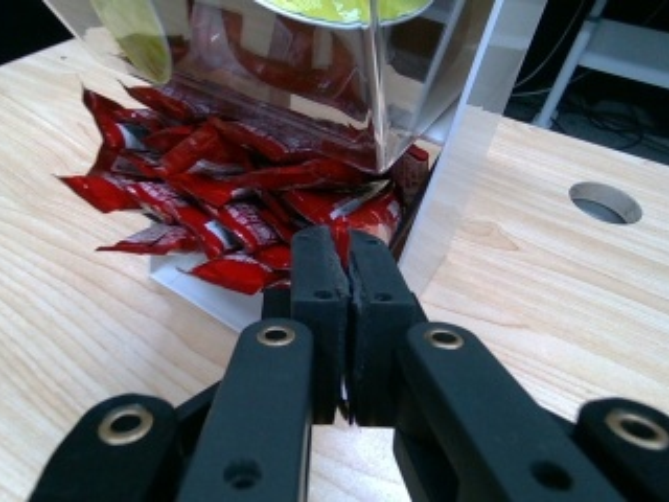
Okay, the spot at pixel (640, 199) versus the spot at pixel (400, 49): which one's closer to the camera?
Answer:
Looking at the spot at pixel (640, 199) and the spot at pixel (400, 49), what sits nearer the lens is the spot at pixel (400, 49).
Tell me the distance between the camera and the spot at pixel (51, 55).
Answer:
The scene depth at the spot at pixel (51, 55) is 453 mm.
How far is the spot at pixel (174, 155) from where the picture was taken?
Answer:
Relative to the camera, the spot at pixel (174, 155) sits at a depth of 146 mm.
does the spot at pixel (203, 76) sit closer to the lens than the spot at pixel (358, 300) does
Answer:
No.
